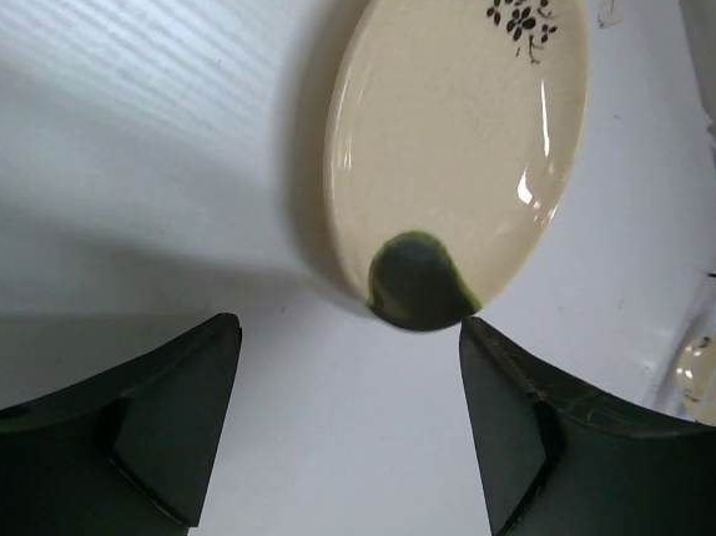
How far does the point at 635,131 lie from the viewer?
0.317 metres

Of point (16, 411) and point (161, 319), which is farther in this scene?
point (161, 319)

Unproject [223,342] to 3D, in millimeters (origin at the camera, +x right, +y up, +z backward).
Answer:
(-37, -21, -136)

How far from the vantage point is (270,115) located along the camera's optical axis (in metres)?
0.140

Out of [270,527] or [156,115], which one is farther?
[270,527]

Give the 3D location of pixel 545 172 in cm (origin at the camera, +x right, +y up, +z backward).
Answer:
(9.0, 4.6, -23.4)

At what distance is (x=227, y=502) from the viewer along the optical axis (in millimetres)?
184

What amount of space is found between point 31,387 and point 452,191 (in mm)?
157

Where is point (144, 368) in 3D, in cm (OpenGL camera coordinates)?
(-4.3, -2.0, -9.9)

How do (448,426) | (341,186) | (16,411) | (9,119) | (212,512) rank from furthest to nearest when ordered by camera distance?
1. (448,426)
2. (212,512)
3. (341,186)
4. (9,119)
5. (16,411)

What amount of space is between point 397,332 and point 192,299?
3.92 inches

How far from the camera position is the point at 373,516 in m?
0.261

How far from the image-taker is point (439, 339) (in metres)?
0.243

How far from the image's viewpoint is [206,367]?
12.2 centimetres

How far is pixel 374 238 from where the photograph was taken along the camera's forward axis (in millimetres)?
181

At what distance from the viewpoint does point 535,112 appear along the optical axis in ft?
0.721

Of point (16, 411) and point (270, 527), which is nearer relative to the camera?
point (16, 411)

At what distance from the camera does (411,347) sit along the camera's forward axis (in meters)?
0.229

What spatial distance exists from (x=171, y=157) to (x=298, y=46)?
1.88 inches

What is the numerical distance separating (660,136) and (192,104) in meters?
0.348

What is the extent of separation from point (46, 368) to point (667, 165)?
42.8cm

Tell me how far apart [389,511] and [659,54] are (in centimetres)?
31.9

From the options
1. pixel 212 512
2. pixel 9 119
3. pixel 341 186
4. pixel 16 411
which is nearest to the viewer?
pixel 16 411
